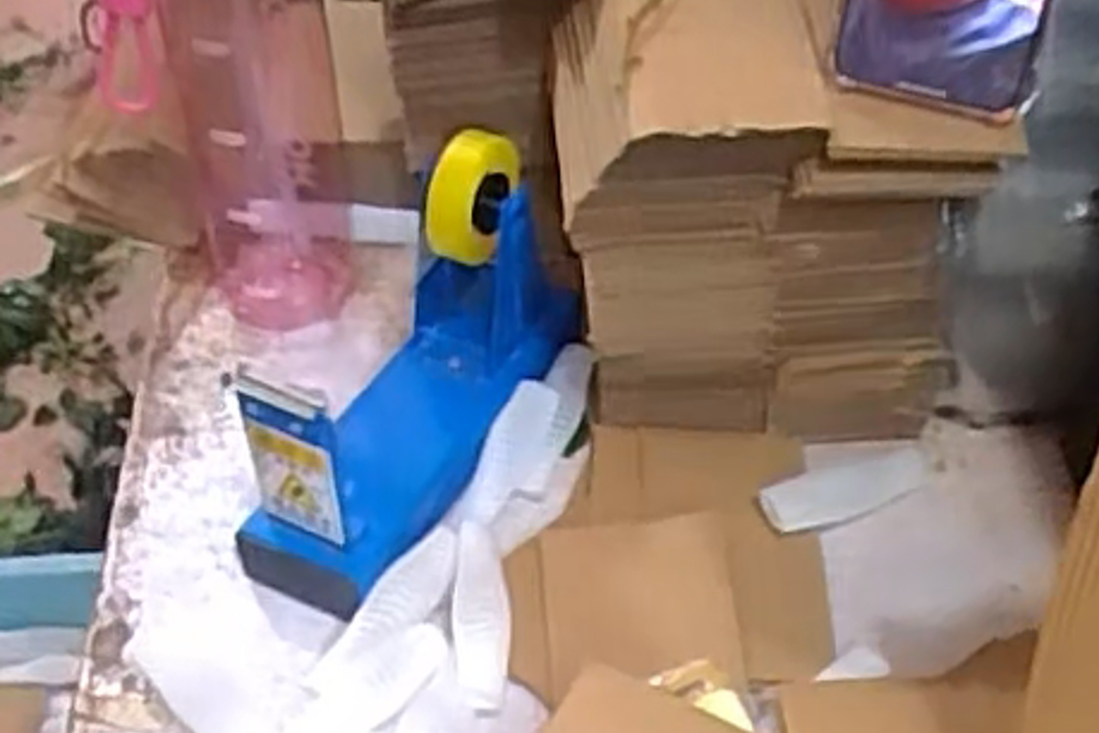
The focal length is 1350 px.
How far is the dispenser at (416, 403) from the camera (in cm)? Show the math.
Endpoints: (536, 230), (240, 558)
Physical size ~ 19.1 cm
Size in the image = sqrt((536 - 240)**2 + (558 - 230)**2) = 442 px
Distance = focal length * physical size / size in the image = 1350 * 19.1 / 442 = 58.3 cm
